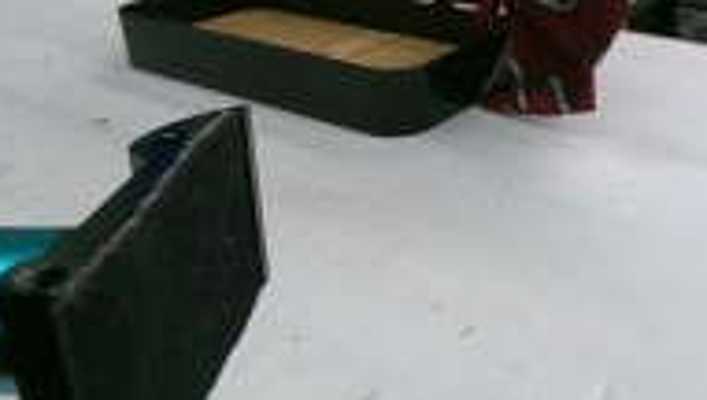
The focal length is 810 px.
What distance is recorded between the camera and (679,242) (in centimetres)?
24.5

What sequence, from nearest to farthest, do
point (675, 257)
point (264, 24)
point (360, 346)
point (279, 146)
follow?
point (360, 346) < point (675, 257) < point (279, 146) < point (264, 24)

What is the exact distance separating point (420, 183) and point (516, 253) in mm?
60

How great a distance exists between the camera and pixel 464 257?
0.251m

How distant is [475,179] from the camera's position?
0.296 m

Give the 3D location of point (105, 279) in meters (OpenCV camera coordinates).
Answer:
(-0.019, 0.006, 0.068)

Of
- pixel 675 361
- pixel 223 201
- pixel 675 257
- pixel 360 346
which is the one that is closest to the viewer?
pixel 223 201

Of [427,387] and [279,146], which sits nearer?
[427,387]

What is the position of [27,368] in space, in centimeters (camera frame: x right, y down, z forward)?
(-2.3, 1.2, 6.4)

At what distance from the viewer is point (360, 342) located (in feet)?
0.718

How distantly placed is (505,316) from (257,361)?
6.6 cm

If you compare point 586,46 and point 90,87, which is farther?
point 90,87

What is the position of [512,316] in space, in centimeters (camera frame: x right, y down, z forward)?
(4.4, 3.2, 22.2)

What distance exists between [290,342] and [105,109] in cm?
21.0

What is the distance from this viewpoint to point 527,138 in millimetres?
326

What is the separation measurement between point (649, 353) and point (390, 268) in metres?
0.082

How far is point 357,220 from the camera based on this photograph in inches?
10.94

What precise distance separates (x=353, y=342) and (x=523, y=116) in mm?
161

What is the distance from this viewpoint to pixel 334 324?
228 millimetres

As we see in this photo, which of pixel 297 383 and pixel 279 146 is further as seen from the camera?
pixel 279 146

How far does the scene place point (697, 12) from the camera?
1.623 metres

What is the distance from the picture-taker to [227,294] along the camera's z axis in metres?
0.093

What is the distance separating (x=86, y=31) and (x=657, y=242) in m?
0.390
